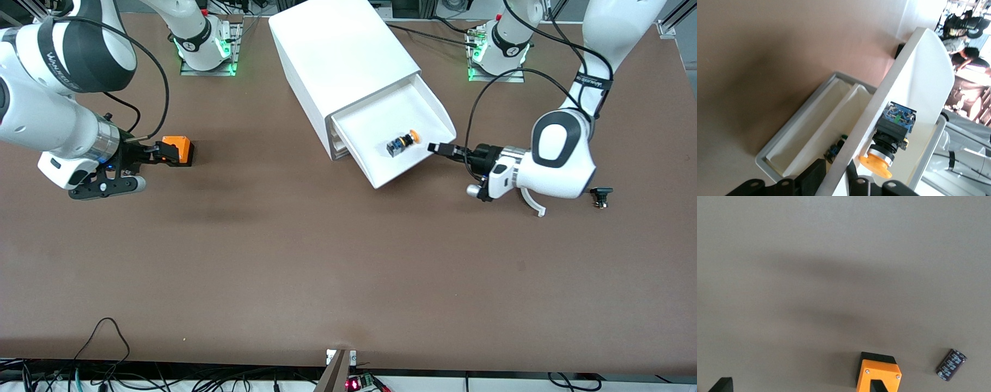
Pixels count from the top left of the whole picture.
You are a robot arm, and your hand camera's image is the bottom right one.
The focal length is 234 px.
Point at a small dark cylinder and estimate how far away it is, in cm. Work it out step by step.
Location: (950, 364)
Edge pixels: (940, 377), (960, 352)
Span in pixels = sqrt((960 - 940)^2 + (377 - 352)^2) = 32 px
Actual span ≈ 6.5 cm
Distance from the camera = focal length * actual span / span in pixels = 234 * 6.5 / 32 = 47.5 cm
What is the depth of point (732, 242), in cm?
45.0
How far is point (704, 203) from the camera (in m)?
0.432
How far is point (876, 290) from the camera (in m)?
0.454
